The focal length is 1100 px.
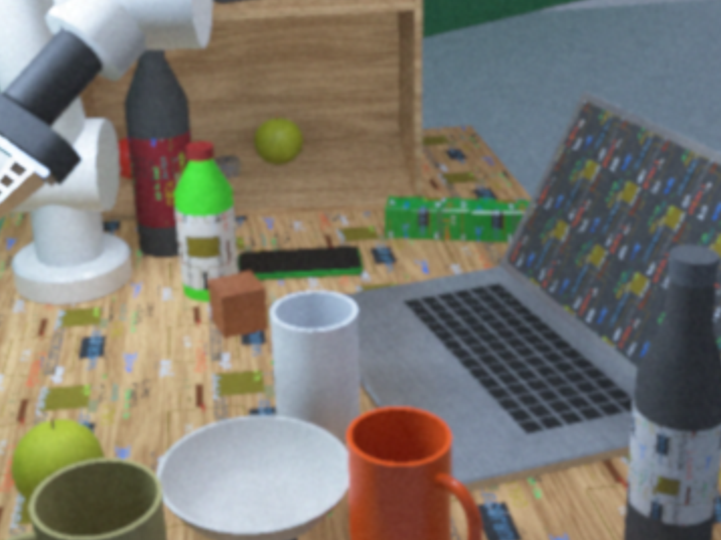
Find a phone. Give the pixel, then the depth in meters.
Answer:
(303,262), 1.270 meters

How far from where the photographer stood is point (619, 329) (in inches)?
41.61

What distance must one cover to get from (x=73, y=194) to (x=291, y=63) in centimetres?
53.4

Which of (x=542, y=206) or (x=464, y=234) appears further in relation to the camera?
(x=464, y=234)

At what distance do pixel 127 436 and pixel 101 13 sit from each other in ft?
1.218

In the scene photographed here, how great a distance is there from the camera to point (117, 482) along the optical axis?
30.93 inches

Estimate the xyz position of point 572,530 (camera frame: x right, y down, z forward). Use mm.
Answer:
(157, 194, 852)

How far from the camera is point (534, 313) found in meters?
1.141

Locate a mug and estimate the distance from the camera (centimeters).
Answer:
(405, 498), 76.3 centimeters

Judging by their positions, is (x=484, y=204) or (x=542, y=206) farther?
(x=484, y=204)

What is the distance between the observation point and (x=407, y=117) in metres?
1.489

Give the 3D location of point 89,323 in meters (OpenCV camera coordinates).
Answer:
(-0.290, 0.058, 1.160)

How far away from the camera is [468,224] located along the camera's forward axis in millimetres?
1326

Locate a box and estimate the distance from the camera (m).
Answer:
(454, 218), 1.325 m

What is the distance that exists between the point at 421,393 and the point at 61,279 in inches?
17.08

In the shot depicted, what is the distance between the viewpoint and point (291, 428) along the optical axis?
0.911 metres

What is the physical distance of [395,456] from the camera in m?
0.832

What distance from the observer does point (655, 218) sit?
3.454 ft

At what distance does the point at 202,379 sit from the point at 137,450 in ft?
0.406
